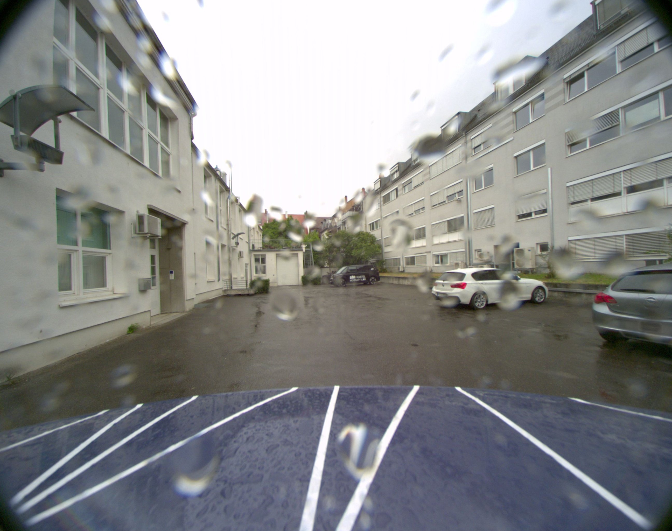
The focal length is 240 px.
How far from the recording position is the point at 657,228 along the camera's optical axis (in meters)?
10.4

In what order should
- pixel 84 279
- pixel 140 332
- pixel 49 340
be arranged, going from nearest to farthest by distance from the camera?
pixel 49 340 < pixel 84 279 < pixel 140 332

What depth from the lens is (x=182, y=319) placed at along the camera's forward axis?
8.43m

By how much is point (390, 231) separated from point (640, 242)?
2329cm

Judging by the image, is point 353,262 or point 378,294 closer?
point 378,294

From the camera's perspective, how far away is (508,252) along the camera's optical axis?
18.2 meters

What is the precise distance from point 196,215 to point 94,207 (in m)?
7.17

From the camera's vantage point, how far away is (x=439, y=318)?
7670mm

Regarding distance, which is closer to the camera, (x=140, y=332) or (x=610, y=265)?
(x=140, y=332)

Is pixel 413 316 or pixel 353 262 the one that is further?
pixel 353 262

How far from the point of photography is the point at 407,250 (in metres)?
28.9

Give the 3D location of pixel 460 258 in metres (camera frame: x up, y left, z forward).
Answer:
(0.88, -11.08, 21.22)

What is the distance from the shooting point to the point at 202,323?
25.4 ft

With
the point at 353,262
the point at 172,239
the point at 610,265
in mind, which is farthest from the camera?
the point at 353,262

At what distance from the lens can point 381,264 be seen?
31.7 metres

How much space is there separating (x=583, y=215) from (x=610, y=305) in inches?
503

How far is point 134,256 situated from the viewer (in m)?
6.32

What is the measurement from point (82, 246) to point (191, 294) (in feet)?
14.8

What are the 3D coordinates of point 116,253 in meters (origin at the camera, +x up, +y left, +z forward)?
(0.37, 5.49, 5.86)

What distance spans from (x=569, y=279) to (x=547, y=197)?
266 inches

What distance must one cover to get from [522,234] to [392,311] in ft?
42.8

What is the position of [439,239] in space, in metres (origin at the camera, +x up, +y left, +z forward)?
(2.88, -10.27, 23.78)

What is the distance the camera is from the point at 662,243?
10.3 m
